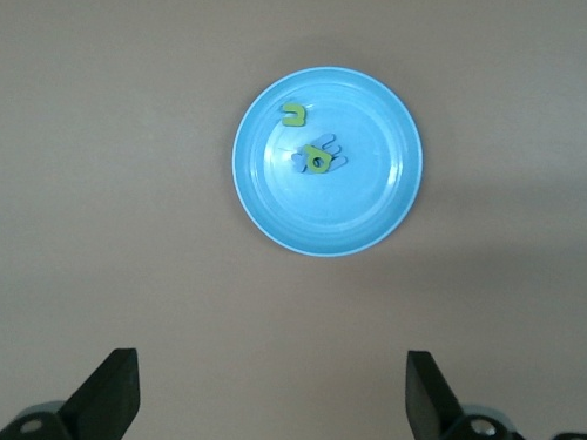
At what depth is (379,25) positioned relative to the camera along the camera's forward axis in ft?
1.572

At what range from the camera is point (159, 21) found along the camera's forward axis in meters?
0.493

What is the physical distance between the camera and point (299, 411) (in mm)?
534

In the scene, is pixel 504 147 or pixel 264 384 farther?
pixel 264 384

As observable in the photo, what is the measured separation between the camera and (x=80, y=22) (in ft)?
1.634

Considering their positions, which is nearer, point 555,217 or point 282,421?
point 555,217

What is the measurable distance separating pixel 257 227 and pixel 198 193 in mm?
76

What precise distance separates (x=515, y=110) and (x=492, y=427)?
456 mm

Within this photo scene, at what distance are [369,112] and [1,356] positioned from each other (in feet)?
1.686

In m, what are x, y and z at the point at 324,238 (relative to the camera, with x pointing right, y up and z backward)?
(0.034, -0.020, -0.497)

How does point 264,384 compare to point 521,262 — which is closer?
point 521,262

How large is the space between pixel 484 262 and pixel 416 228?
0.085m

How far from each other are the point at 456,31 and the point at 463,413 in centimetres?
45.7

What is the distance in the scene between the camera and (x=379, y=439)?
53.3 cm

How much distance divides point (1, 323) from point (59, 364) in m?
0.083

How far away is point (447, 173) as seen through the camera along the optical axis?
1.619ft

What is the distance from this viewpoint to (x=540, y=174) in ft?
1.601

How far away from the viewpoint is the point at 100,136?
1.677 feet

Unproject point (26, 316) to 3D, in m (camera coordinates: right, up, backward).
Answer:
(-0.314, -0.113, -0.540)

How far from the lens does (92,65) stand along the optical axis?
0.503 m

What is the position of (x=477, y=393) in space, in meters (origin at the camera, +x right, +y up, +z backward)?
(0.210, -0.198, -0.520)
